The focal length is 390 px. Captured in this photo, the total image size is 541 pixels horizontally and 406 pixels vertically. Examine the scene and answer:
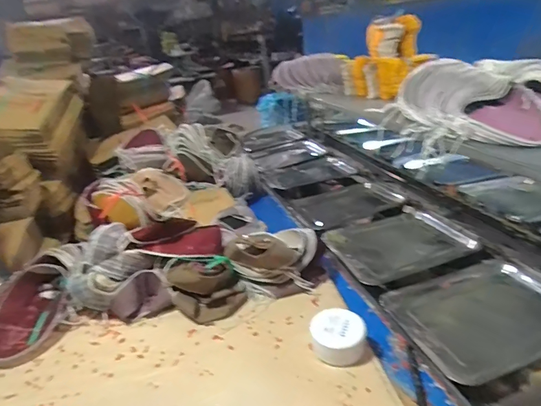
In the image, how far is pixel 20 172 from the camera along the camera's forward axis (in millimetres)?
1182

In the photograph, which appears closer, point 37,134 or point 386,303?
point 386,303

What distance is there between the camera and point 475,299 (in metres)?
0.873

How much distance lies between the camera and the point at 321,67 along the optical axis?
5.416 feet

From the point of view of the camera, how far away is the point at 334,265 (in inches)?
42.04

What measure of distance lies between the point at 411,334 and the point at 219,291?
428 mm

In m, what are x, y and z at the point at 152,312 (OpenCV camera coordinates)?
(-0.276, 0.256, 0.902)

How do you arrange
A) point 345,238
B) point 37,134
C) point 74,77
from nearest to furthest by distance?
point 345,238, point 37,134, point 74,77

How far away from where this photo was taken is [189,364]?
0.775 meters

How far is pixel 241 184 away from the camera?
57.17 inches

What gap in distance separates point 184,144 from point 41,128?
0.490 metres

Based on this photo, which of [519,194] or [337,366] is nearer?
[337,366]

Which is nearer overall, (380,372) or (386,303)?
(380,372)

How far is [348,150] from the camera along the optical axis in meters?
2.193

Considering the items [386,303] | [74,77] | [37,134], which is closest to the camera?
[386,303]

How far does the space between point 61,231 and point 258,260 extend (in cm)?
93.1

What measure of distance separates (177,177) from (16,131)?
53.4 centimetres

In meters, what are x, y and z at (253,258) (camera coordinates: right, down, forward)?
(-0.039, 0.132, 0.909)

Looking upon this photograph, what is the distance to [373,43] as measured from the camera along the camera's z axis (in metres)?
1.433

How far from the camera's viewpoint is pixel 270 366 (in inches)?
29.43

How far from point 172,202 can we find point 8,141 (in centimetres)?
53.9

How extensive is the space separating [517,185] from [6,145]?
172.8 cm

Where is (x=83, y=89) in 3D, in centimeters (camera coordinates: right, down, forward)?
(-103.2, -62.5, 212.4)
